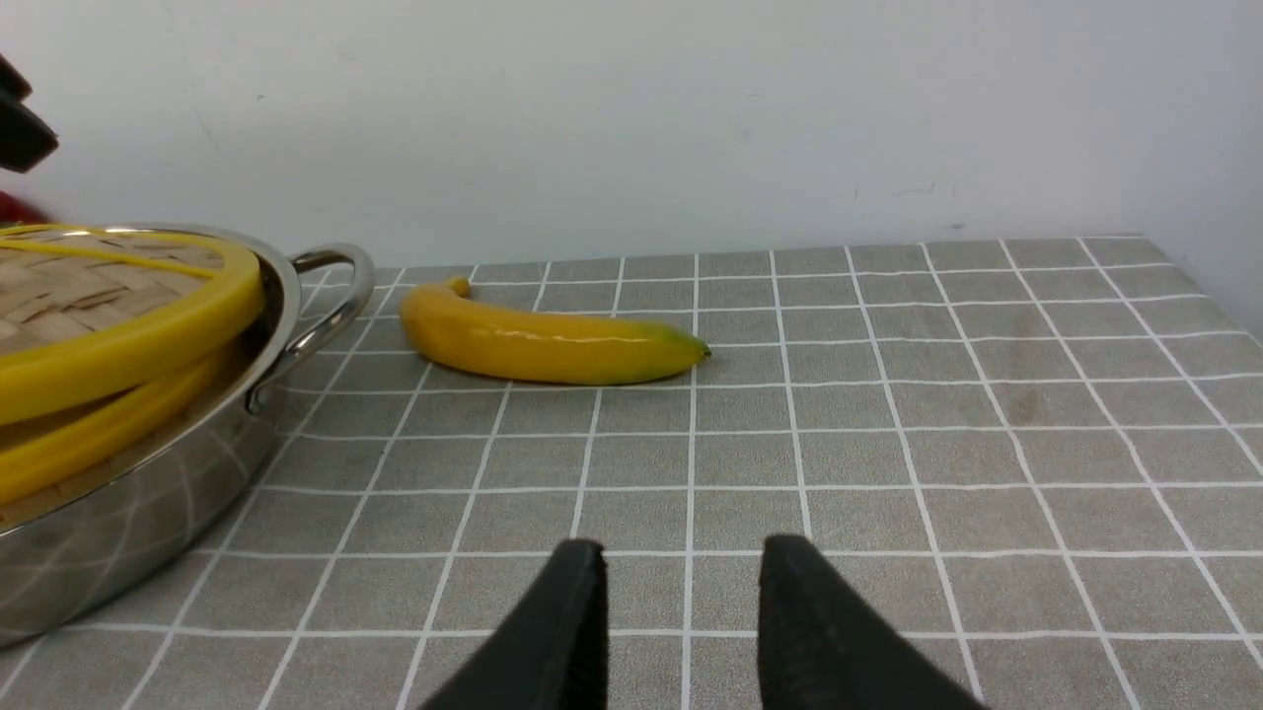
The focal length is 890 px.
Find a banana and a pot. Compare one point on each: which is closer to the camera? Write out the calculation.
Banana: at (558, 348), depth ≈ 45.0 cm
Pot: at (90, 548), depth ≈ 30.9 cm
Compare the depths: 30.9 < 45.0
Answer: pot
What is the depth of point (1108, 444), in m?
0.393
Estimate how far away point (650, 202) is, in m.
0.575
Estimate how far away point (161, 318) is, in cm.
34.8
